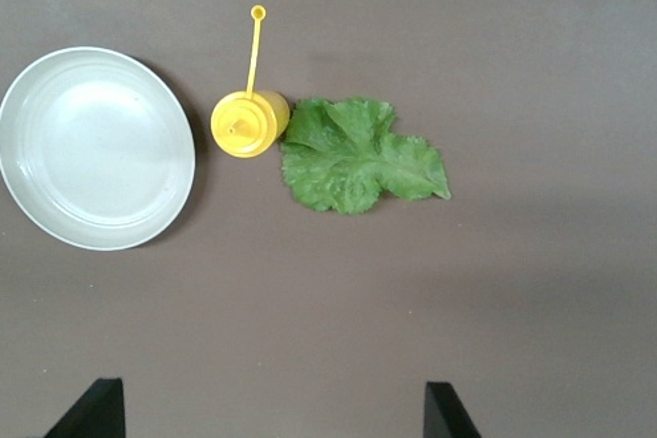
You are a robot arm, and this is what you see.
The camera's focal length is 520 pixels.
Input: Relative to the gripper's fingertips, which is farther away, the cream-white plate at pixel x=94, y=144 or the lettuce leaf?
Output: The cream-white plate.
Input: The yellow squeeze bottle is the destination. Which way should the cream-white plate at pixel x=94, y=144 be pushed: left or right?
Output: Right.
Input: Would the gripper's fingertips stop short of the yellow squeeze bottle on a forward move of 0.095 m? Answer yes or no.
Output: Yes.
